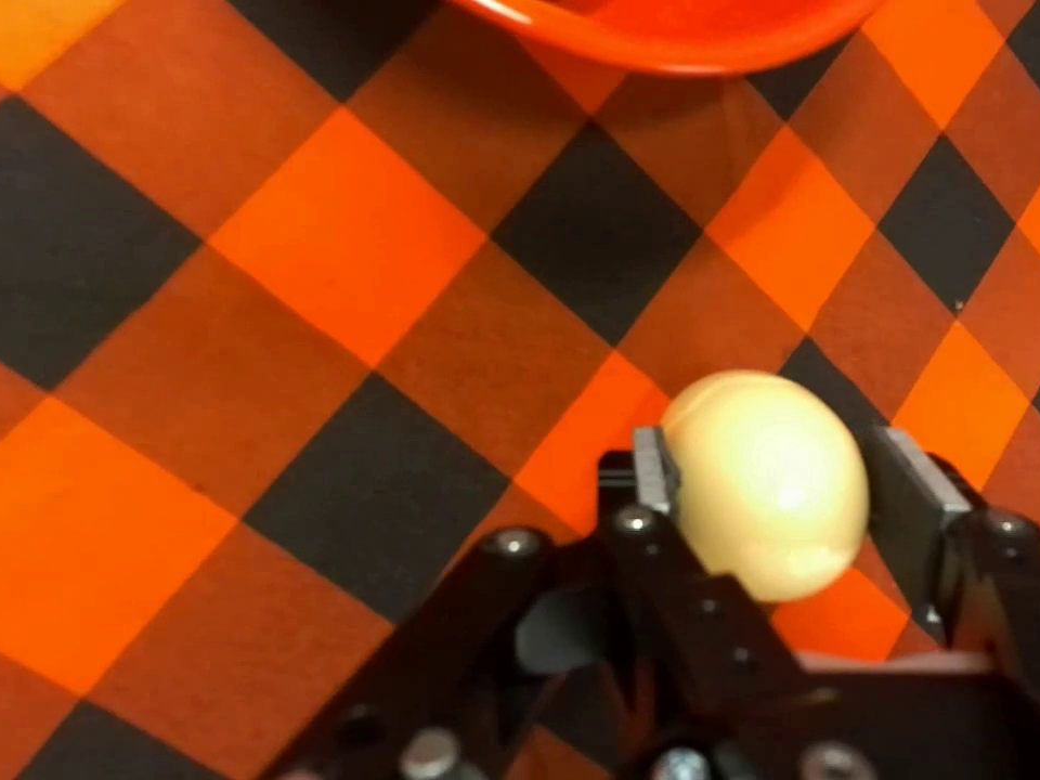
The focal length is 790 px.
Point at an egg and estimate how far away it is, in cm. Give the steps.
Position in the image: (774, 486)
Edges: (748, 370), (790, 600)
Size in pixels = sqrt((790 - 748)^2 + (600 - 370)^2) = 234 px
Actual size ≈ 4.8 cm
Depth = focal length * actual size / size in pixels = 790 * 4.8 / 234 = 16.2 cm
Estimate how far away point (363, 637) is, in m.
0.17
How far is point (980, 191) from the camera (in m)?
0.24
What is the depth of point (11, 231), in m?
0.14
